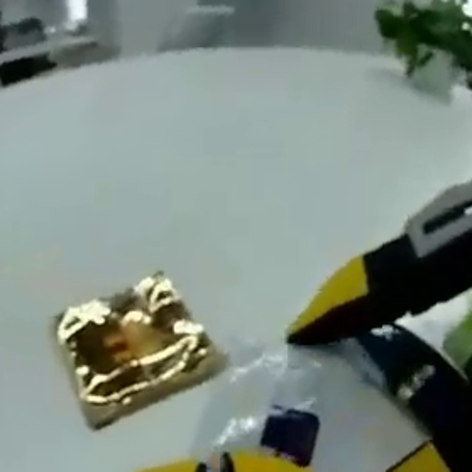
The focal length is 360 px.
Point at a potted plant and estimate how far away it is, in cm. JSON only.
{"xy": [442, 44], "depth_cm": 58.1}
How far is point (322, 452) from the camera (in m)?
0.125
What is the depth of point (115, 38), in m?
2.121
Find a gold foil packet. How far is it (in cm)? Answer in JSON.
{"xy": [134, 349], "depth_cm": 16.0}
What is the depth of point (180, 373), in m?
0.152
